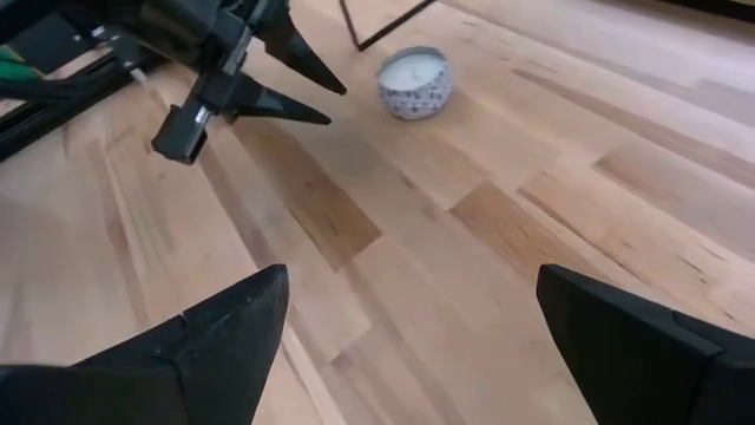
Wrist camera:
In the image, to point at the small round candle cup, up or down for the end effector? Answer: up
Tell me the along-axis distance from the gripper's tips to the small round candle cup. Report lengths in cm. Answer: 22.3
